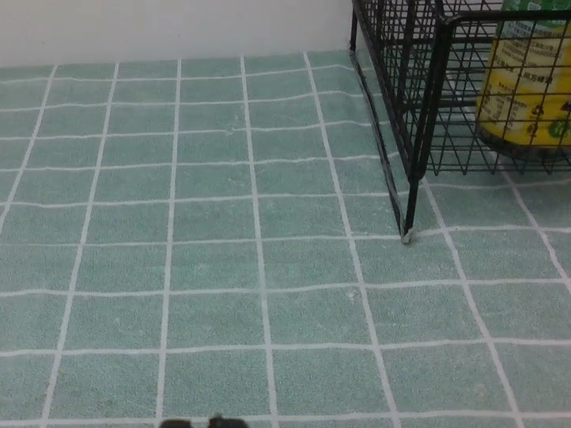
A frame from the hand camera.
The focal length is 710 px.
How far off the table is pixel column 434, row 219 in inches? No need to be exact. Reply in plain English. It's 0 inches up.
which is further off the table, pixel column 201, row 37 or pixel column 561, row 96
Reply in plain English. Pixel column 561, row 96 is higher.
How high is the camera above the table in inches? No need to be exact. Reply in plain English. The camera is at 9 inches.
